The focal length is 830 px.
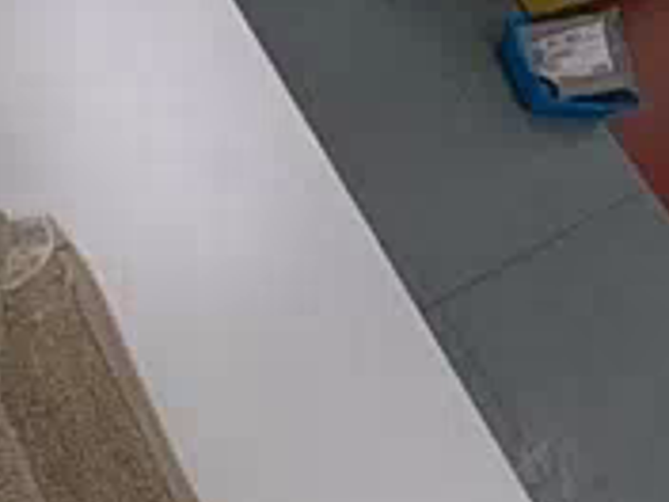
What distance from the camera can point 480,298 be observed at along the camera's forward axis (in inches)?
61.37

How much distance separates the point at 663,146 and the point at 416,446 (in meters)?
1.945

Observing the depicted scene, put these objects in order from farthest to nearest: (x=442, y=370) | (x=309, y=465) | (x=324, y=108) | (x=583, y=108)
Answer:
(x=583, y=108) → (x=324, y=108) → (x=442, y=370) → (x=309, y=465)

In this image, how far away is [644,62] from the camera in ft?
7.376

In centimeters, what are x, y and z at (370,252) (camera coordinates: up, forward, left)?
(-0.1, 38.1, -1.5)

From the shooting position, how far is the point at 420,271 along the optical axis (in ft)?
4.951

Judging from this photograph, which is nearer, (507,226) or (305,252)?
(305,252)

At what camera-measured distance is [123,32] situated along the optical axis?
1.197ft

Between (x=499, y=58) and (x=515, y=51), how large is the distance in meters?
0.059

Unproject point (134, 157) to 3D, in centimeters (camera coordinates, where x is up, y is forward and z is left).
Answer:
(4.0, 34.0, 8.5)

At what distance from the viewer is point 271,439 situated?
1.044 ft

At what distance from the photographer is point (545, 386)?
1542 millimetres

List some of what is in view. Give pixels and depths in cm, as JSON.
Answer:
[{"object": "towel", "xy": [55, 469], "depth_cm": 27.3}]

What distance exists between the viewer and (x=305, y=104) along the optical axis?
60.97 inches

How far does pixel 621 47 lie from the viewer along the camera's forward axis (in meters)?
1.903

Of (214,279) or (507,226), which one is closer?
(214,279)

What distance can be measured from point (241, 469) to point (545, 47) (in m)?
1.718

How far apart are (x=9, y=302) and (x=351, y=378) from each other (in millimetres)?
142
